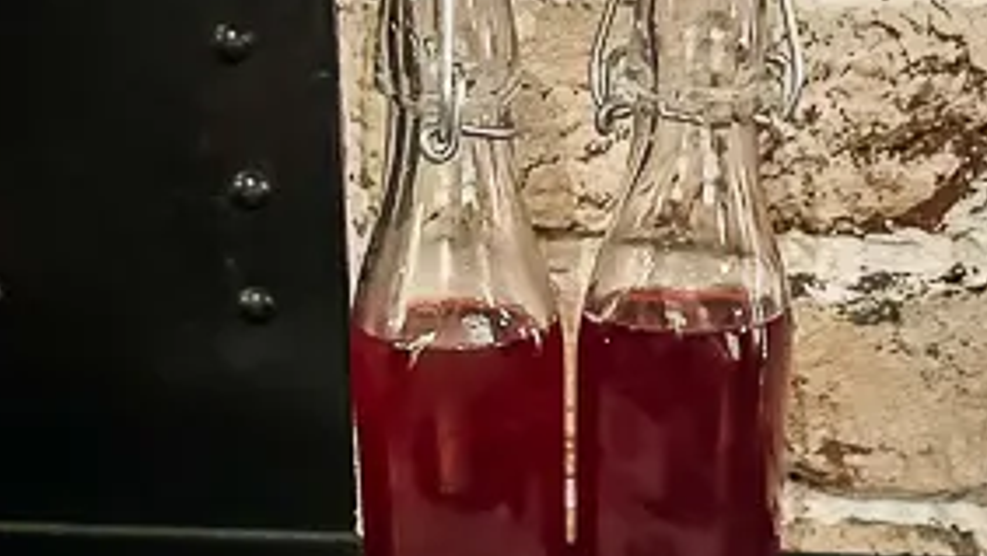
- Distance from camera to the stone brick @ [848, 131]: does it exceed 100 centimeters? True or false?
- False.
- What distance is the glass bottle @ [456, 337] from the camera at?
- 74.6 centimeters.
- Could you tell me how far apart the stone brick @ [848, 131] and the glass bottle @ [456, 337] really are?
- 14.2 centimeters.
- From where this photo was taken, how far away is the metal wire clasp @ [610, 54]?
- 80.1 centimeters.
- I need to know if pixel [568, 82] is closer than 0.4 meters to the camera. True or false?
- False.
